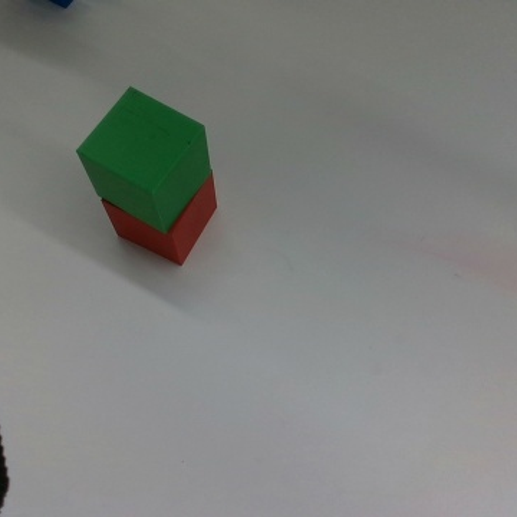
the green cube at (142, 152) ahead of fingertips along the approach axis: 23.6 centimeters
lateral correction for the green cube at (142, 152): 6.4 centimeters to the left
